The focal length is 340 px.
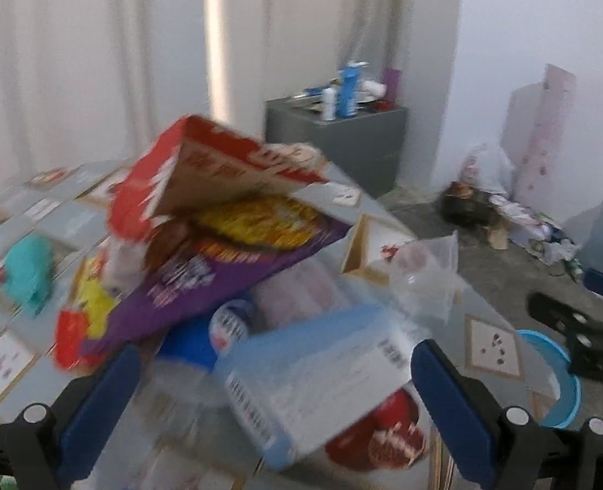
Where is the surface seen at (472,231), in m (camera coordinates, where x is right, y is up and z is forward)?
(0.742, 0.064, 1.321)

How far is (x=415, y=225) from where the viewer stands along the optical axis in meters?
1.322

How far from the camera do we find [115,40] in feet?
2.753

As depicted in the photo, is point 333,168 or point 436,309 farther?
point 333,168

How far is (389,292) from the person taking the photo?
0.329 metres

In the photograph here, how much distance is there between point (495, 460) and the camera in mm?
57

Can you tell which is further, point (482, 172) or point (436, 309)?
point (482, 172)

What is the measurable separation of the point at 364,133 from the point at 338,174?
0.707 metres

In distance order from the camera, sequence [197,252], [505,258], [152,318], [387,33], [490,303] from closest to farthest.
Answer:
[152,318] → [197,252] → [490,303] → [505,258] → [387,33]

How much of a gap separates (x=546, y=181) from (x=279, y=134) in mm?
1253

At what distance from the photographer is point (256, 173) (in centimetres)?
25.9

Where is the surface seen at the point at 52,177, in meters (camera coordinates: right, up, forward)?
(-0.480, 0.137, 0.511)

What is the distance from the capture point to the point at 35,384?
0.199 metres

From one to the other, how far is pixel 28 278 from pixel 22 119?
101.0cm

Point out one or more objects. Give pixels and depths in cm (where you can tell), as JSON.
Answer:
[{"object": "blue-capped bottle", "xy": [212, 339], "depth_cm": 18.8}, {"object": "purple snack bag", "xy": [228, 268], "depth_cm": 21.0}, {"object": "light blue box", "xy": [316, 388], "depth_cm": 16.8}, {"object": "red carton", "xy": [218, 164], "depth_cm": 24.0}, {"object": "clear plastic cup", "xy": [425, 268]}]

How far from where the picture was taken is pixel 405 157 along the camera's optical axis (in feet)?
5.009

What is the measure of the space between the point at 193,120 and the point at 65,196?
407mm

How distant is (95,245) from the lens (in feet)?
1.164
